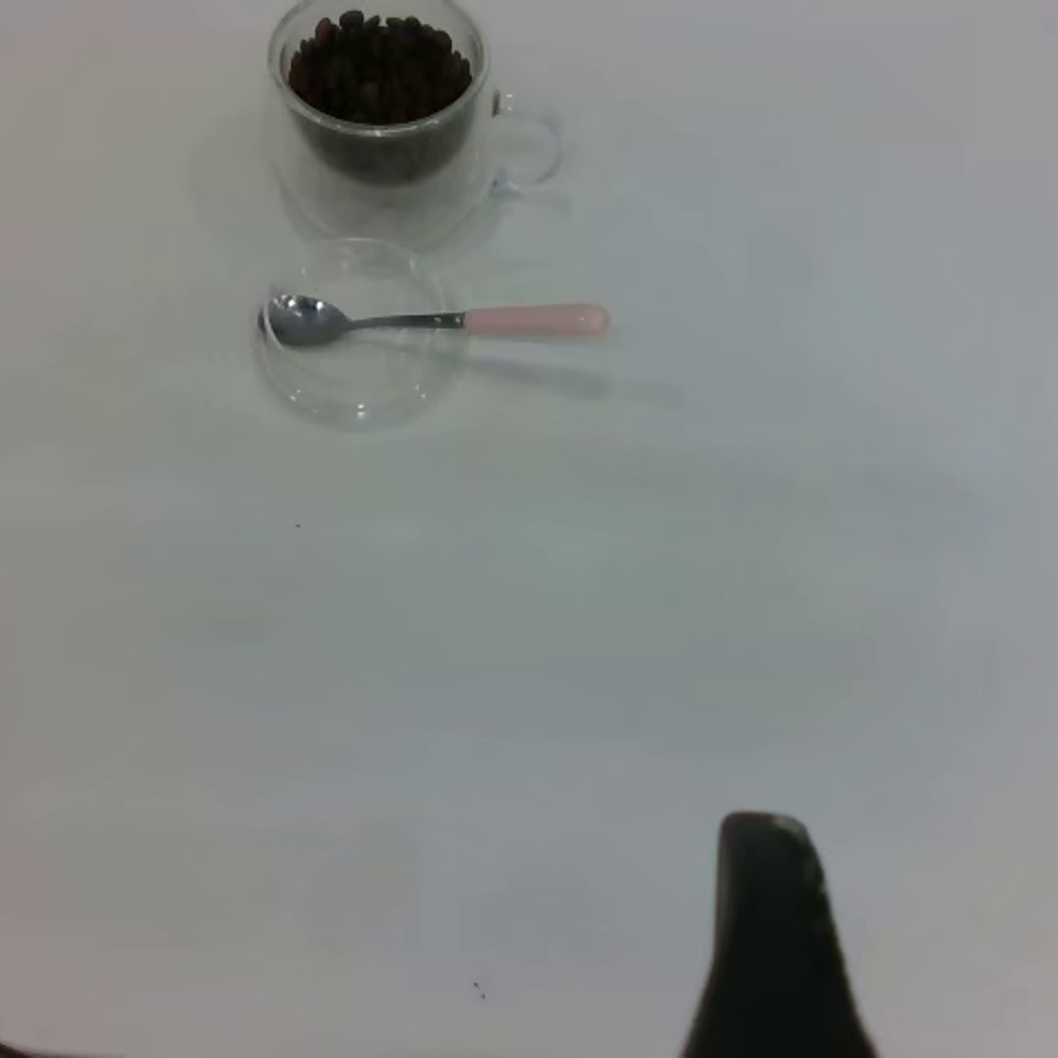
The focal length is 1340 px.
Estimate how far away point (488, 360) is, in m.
0.565
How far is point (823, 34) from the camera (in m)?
0.668
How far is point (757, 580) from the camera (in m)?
0.519
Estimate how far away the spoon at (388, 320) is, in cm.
56.4
